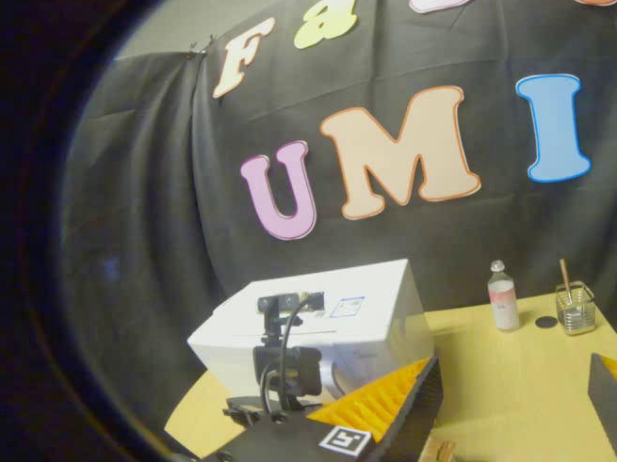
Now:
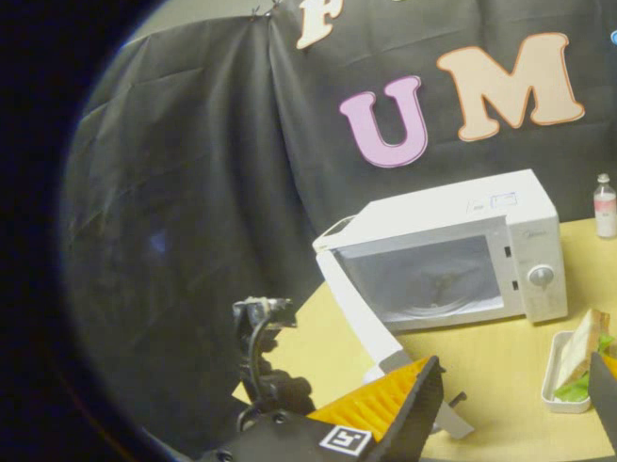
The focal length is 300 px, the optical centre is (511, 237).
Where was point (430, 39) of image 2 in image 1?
[321, 96]
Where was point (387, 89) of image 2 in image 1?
[279, 154]
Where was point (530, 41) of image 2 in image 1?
[420, 99]
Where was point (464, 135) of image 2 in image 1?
[348, 212]
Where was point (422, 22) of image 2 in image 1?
[317, 75]
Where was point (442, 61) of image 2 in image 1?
[325, 125]
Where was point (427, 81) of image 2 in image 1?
[314, 147]
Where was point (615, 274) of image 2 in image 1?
[502, 380]
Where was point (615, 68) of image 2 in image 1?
[520, 126]
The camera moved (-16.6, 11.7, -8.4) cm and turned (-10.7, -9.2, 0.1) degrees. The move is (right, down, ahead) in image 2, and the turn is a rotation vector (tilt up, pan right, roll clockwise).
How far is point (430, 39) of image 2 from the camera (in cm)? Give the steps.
Match in image 1: (321, 96)
Lens distortion: too large to triangulate
Estimated depth ~ 63.9 cm
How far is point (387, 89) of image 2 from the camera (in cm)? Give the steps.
Match in image 1: (279, 154)
Lens distortion: too large to triangulate
Estimated depth ~ 72.2 cm
